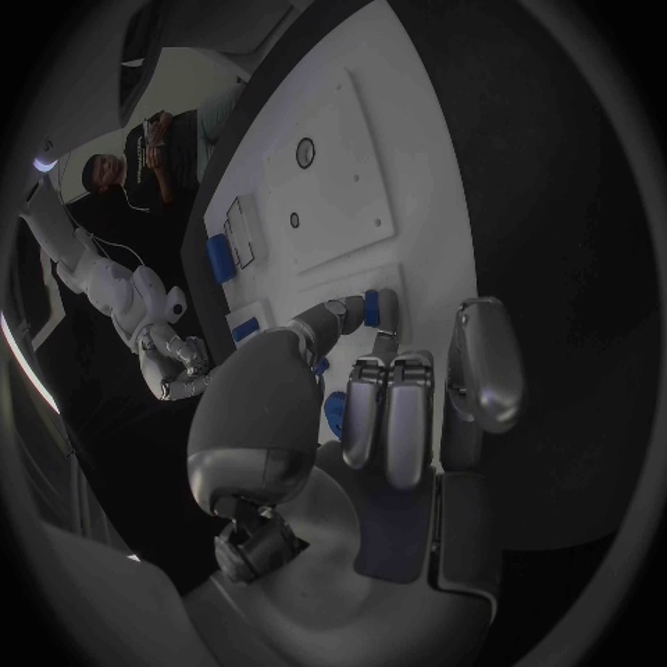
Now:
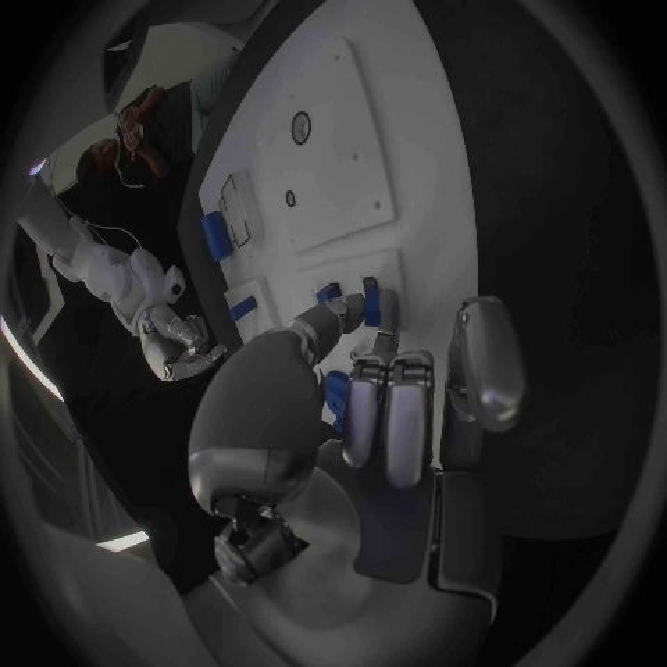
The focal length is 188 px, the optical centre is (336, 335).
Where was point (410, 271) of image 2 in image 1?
[411, 284]
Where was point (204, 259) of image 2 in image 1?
[207, 282]
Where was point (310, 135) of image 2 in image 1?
[314, 159]
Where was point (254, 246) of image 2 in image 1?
[258, 268]
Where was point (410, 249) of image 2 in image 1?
[410, 263]
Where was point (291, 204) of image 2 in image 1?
[295, 226]
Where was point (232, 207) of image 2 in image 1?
[237, 229]
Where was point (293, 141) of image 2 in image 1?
[298, 165]
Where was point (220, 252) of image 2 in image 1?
[223, 274]
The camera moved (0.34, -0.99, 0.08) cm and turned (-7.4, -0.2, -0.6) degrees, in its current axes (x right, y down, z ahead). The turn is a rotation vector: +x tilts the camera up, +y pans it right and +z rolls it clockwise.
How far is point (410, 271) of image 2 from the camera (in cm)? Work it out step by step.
Match in image 1: (411, 284)
Lens distortion: too large to triangulate
Depth ≈ 12.7 cm
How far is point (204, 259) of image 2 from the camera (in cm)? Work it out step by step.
Match in image 1: (207, 282)
Lens distortion: too large to triangulate
Depth ≈ 38.9 cm
